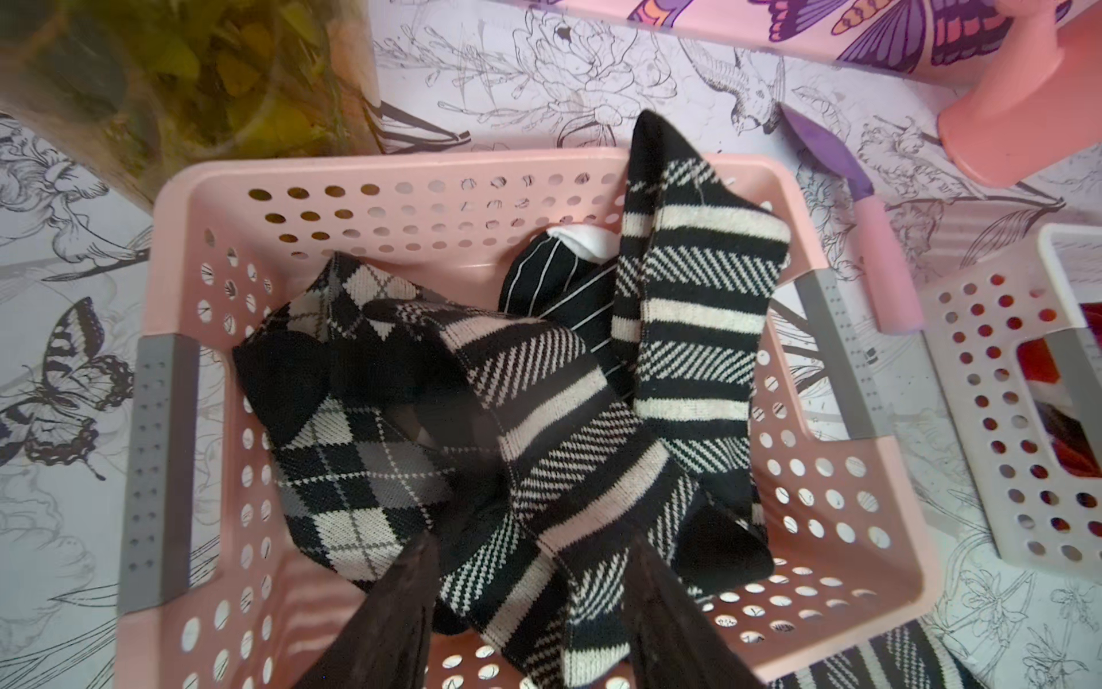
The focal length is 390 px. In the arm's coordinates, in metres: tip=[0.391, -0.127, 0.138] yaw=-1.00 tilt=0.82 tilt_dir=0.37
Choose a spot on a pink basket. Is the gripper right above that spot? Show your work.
Pink basket: pixel (438, 216)
Where the gripper would land: (496, 524)
Gap right in the image ≈ -0.035 m
Gap up in the image ≈ 0.139 m
Image right, in the arm's axes = (cos(yaw), sin(yaw)) = (cos(-1.00), sin(-1.00)) = (0.540, -0.841)
Image up, in the arm's axes = (-sin(yaw), cos(yaw)) = (0.841, 0.540)
Move = gap right · image right + gap up · image up = -0.035 · (0.540, -0.841) + 0.139 · (0.841, 0.540) = (0.098, 0.104) m
Goal = tip + move = (0.391, -0.127) + (0.098, 0.104) = (0.489, -0.023) m
Length of the move = √(0.098² + 0.104²) = 0.143 m
Lined up (within 0.02 m)? 0.143 ≥ 0.02, so no
